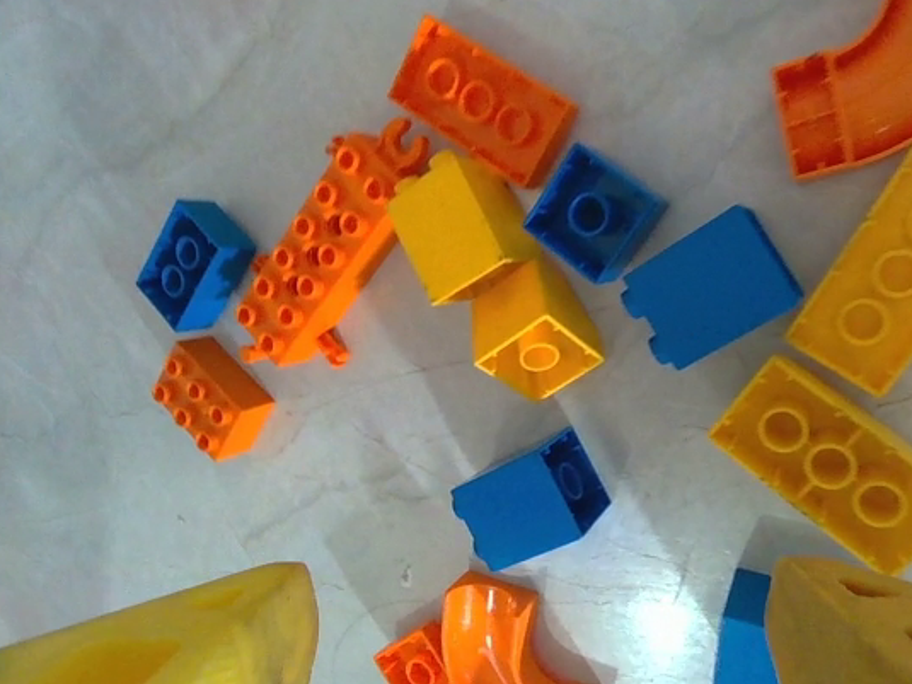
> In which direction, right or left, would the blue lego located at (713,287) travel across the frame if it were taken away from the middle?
right
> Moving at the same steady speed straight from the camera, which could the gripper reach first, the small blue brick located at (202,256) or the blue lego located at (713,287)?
the blue lego
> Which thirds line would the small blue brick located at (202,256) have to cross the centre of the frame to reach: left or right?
right
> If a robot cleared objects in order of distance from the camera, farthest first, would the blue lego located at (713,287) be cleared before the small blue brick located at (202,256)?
no
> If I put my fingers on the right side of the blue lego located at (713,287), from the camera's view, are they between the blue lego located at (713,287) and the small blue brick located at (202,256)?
no
